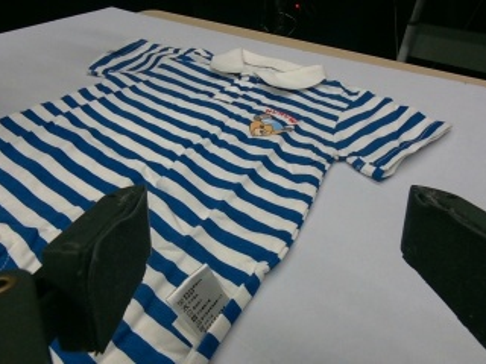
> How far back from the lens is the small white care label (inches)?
I'd estimate 6.0 inches.
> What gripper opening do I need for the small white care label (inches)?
1.0 inches
